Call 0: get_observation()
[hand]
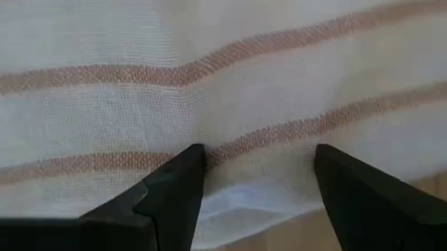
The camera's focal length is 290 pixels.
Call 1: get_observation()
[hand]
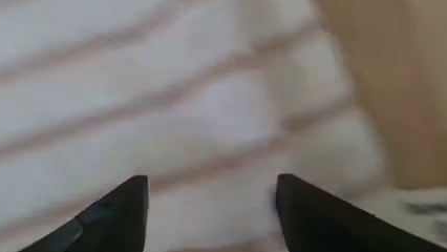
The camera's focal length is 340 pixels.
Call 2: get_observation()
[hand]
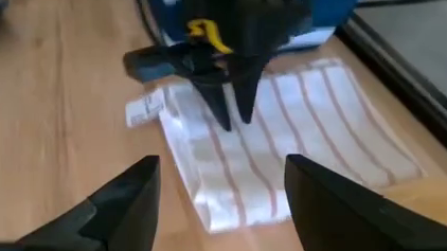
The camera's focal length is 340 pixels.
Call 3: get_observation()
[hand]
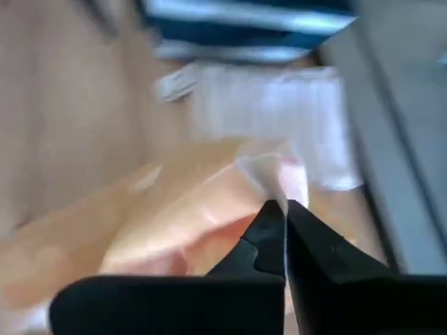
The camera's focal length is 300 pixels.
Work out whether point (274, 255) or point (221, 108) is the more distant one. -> point (221, 108)
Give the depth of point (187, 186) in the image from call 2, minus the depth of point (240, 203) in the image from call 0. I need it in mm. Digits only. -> 225
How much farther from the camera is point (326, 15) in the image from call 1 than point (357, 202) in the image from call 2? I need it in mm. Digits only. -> 67
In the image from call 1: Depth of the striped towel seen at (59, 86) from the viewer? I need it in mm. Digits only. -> 140
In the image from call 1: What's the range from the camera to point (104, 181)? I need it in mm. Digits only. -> 137
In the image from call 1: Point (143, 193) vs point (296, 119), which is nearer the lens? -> point (143, 193)
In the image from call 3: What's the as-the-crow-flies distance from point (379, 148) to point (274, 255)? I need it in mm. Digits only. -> 1689
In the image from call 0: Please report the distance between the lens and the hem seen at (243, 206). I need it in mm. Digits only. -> 110
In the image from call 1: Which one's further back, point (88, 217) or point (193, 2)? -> point (193, 2)
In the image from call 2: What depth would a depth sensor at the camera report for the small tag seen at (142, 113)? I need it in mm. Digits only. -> 382
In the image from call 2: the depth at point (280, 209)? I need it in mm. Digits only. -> 333
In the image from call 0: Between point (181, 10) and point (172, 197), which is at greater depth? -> point (181, 10)
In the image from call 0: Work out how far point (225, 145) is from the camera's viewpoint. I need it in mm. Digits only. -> 105
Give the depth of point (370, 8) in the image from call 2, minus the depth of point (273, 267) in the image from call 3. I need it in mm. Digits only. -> 2165
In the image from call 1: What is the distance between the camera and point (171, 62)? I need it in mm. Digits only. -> 142
